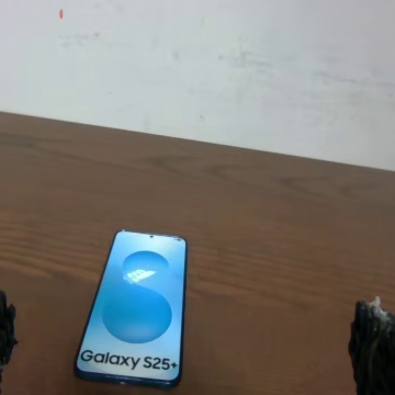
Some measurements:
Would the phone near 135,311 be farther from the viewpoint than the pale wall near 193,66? No
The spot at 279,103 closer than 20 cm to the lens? No
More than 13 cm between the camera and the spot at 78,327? Yes
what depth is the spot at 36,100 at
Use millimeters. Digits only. 583
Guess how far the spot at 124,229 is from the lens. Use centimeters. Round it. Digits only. 38
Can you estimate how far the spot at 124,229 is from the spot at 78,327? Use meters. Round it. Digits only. 0.13
